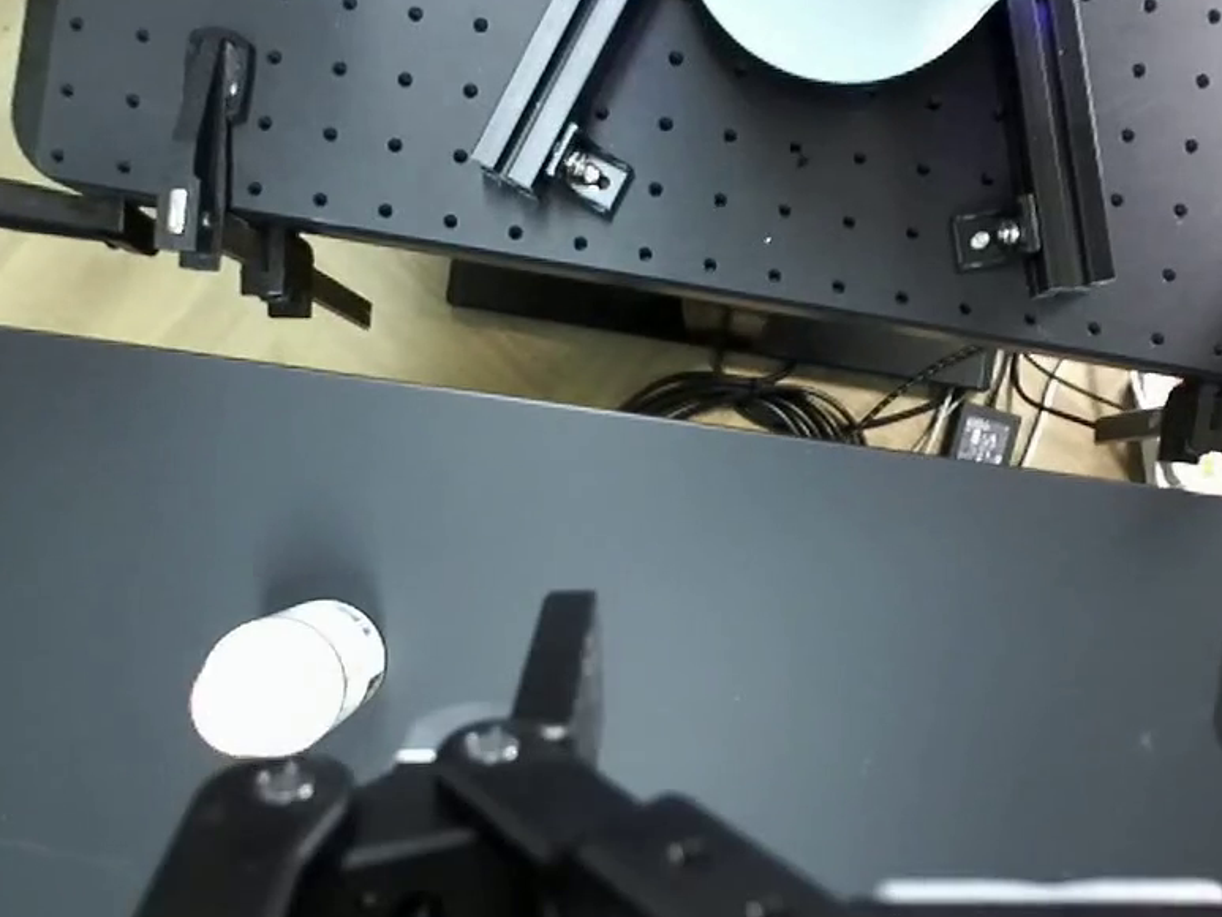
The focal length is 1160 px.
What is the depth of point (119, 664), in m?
0.544
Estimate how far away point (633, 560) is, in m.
0.546
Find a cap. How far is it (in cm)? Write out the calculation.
Position in the image: (271, 682)
Edges: (192, 687), (345, 687)
Size in pixels = 345 − 192 = 153 px
True size ≈ 6.0 cm
Depth = focal length × true size ÷ size in pixels = 1160 × 6.0 ÷ 153 = 45.5 cm
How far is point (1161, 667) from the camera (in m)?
0.551
